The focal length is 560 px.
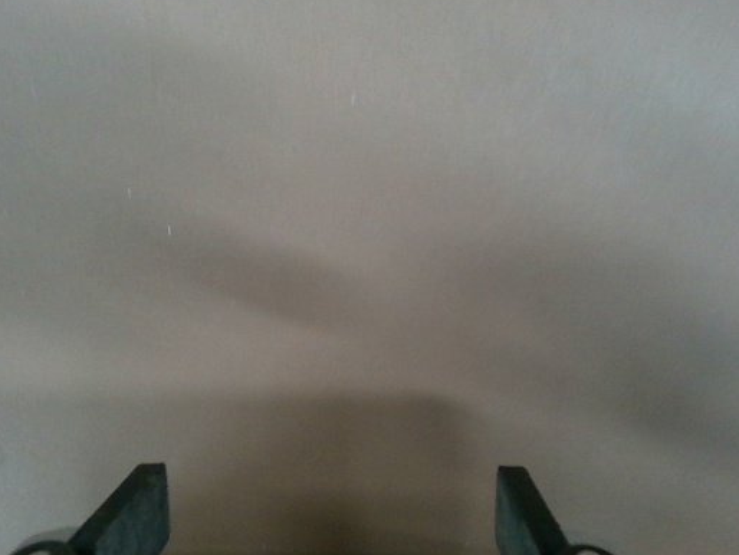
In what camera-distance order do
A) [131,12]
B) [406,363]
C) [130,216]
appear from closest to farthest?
[131,12] → [130,216] → [406,363]

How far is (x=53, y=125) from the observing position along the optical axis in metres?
0.256

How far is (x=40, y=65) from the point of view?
248 millimetres

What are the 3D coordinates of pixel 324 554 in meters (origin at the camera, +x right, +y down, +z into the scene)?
(-0.028, 0.171, 0.339)

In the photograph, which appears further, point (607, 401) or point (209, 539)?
point (209, 539)

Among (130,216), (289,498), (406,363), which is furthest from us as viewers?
(289,498)

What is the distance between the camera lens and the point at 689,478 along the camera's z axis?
32.7 centimetres

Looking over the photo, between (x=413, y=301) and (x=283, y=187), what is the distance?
0.086 meters

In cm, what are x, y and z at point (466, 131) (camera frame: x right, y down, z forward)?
(4.5, -6.8, 26.1)

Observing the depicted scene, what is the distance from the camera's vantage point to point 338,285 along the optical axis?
28.4 centimetres

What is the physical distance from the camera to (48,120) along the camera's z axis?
0.838ft

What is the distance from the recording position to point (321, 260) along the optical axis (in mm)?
279

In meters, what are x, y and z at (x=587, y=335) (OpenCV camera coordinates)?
(0.116, 0.031, 0.296)

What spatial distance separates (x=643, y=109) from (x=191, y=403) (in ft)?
0.894

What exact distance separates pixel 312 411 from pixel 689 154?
23.1 centimetres

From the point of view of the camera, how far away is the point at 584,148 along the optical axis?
0.265m

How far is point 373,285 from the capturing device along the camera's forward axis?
28.4cm

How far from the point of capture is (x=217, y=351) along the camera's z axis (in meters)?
0.294

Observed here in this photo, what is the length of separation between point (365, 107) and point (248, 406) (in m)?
0.169

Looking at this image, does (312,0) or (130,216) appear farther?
(130,216)

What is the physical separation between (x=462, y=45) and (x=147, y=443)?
26.5cm

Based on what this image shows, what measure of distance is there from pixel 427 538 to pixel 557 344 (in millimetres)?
145

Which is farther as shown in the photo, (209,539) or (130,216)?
(209,539)
